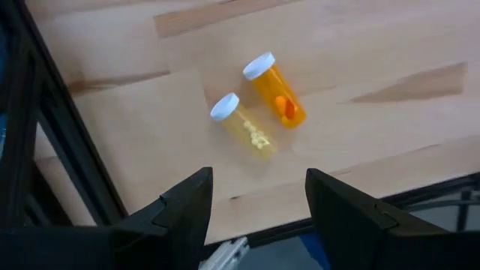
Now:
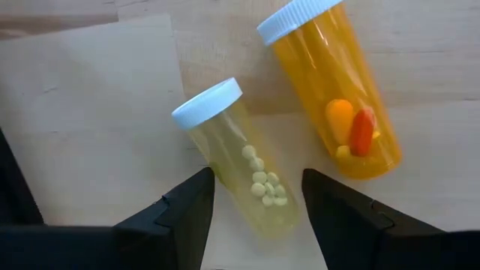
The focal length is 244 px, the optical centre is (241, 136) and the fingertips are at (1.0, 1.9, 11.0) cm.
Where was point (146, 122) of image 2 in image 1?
[187, 120]
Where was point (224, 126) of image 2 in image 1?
[236, 116]
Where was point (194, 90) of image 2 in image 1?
[212, 100]
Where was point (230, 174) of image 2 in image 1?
[240, 136]
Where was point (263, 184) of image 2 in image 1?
[256, 138]
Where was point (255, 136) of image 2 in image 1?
[247, 118]
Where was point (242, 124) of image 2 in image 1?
[243, 112]
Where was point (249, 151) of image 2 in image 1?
[247, 124]
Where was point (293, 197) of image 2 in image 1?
[271, 141]
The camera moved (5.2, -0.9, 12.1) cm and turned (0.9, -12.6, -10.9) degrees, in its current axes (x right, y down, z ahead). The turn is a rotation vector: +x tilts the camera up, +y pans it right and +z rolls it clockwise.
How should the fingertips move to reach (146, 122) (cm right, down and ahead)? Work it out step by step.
Match in image 1: (187, 120)
Lens distortion: small
Without the rotation = (187, 120) rotated by (-0.9, 12.6, 10.9) degrees = (245, 119)
Parallax in x = 245 - 146 = 99 px
Pixels from centre = 245 - 241 = 4 px
Depth = (focal length * move right - pixels from centre * move ahead) / parallax = (244 * 5.2 - 4 * 12.1) / 99 = (1268.8 - 48.4) / 99 = 1220.4 / 99 = 12.3 cm
Right of the camera = (x - centre x) * depth / focal length = (146 - 241) * 12.3 / 244 = -4.8 cm
Down from the camera = (y - centre y) * depth / focal length = (122 - 136) * 12.3 / 244 = -0.7 cm
Offset = (right, down, depth) - fingertips = (-4.8, -0.7, 12.3) - (1.0, 1.9, 11.0) = (-5.8, -2.6, 1.3) cm
Would closing now pinch that exact spot? no
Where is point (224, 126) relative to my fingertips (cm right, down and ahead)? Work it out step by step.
Match in image 1: (236, 116)
Lens distortion: small
Without the rotation = (236, 116) rotated by (-0.9, 12.6, 10.9) degrees = (294, 124)
Parallax in x = 294 - 224 = 70 px
Pixels from centre = 294 - 241 = 53 px
Depth = (focal length * move right - pixels from centre * move ahead) / parallax = (244 * 5.2 - 53 * 12.1) / 70 = (1268.8 - 641.3) / 70 = 627.5 / 70 = 9.0 cm
Right of the camera = (x - centre x) * depth / focal length = (224 - 241) * 9.0 / 244 = -0.6 cm
Down from the camera = (y - centre y) * depth / focal length = (126 - 136) * 9.0 / 244 = -0.4 cm
Offset = (right, down, depth) - fingertips = (-0.6, -0.4, 9.0) - (1.0, 1.9, 11.0) = (-1.6, -2.3, -2.0) cm
Would closing now pinch that exact spot? no
